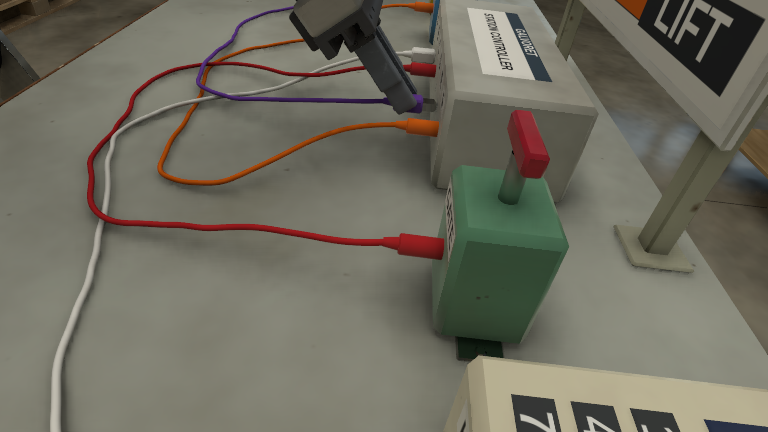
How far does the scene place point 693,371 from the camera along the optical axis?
0.30 meters

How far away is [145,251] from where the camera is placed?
13.08 inches

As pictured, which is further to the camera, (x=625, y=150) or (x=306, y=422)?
(x=625, y=150)

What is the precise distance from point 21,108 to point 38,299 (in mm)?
274

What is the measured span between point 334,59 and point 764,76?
0.49m

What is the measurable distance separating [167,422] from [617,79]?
341.0 cm

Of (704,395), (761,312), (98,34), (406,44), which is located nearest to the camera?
(704,395)

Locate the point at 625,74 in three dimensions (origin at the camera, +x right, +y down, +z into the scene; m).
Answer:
(1.621, -0.950, 3.150)

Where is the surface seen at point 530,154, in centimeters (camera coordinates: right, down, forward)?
(7.0, -2.9, 22.3)

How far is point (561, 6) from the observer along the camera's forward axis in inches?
173.08

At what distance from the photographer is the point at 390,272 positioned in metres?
0.34

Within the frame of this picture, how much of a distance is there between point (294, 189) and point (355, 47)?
0.13 metres

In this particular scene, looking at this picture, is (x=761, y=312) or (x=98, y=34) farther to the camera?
(x=98, y=34)

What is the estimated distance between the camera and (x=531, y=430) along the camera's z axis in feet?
0.53

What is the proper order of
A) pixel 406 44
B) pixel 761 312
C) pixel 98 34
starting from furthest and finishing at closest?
pixel 98 34 → pixel 761 312 → pixel 406 44

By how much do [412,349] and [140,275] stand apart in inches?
7.39

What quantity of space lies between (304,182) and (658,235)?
29.2 cm

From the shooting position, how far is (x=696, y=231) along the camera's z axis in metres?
1.85

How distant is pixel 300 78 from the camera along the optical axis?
538 mm

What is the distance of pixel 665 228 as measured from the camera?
362 millimetres

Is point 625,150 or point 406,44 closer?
point 625,150

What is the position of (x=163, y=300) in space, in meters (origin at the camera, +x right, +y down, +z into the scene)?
(-0.141, 0.054, 0.301)

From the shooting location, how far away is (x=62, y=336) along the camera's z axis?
270 millimetres
